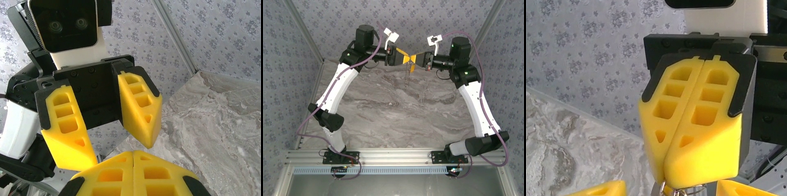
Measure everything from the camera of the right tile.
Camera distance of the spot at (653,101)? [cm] 11.8 centimeters, roughly.
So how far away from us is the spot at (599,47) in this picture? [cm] It's roughly 68.0 centimeters from the lens.
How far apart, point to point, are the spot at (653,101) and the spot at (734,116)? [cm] That's roughly 3.9 centimeters.
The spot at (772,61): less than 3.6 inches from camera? no
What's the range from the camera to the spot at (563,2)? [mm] Around 621 millimeters.
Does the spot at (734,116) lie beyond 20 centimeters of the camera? no
